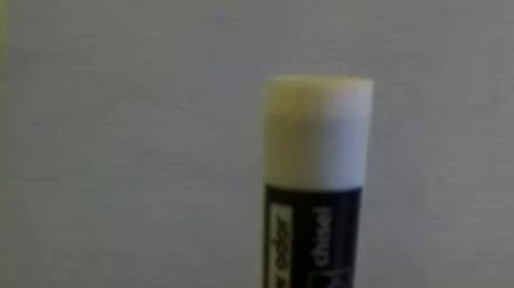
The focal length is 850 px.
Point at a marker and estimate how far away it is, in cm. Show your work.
Location: (315, 103)
Opposite edges: (262, 276), (352, 284)
Size in pixels = √((352 - 262)² + (284 - 276)²) = 90 px
Physical size ≈ 1.6 cm
Depth = focal length × physical size / size in pixels = 850 × 1.6 / 90 = 15.1 cm
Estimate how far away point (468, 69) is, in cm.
20.9
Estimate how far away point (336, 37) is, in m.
0.206
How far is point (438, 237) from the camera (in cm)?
22.2
